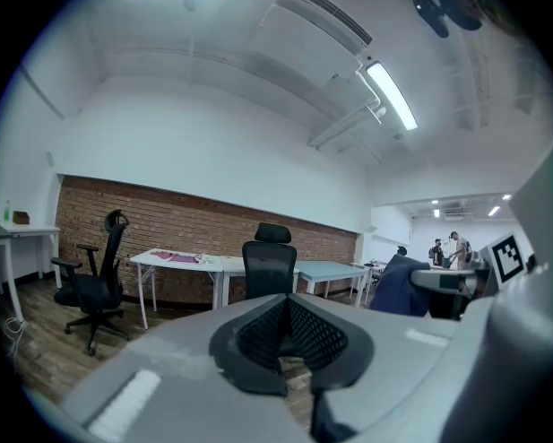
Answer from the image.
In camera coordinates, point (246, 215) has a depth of 178.9 centimetres.
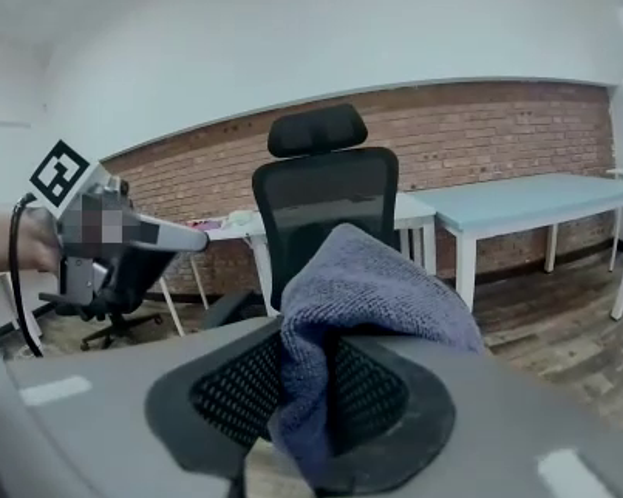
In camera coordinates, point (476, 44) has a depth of 90.6 centimetres.
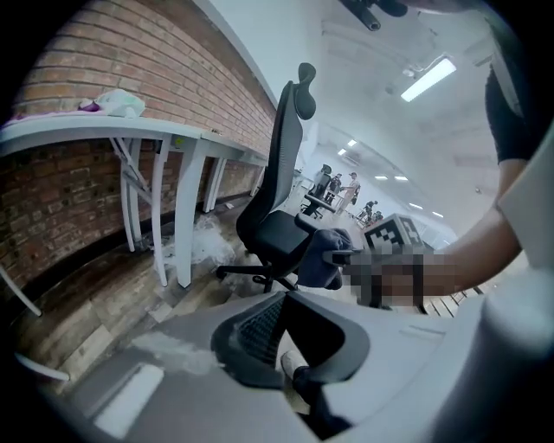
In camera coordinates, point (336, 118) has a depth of 230.0 centimetres.
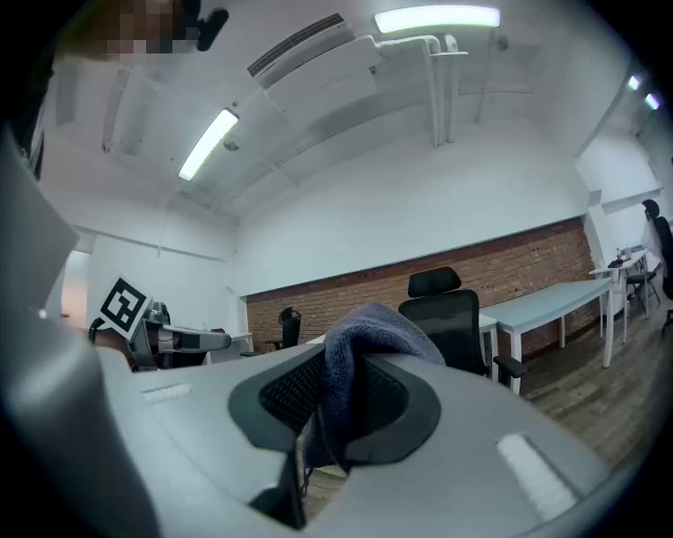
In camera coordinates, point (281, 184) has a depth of 244.1 centimetres.
